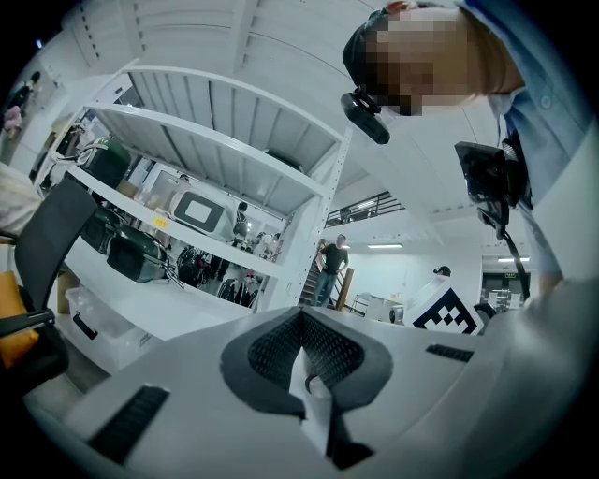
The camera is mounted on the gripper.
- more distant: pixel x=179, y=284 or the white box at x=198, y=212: pixel x=179, y=284
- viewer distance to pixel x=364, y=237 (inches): 182.4
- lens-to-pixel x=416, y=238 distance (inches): 129.1
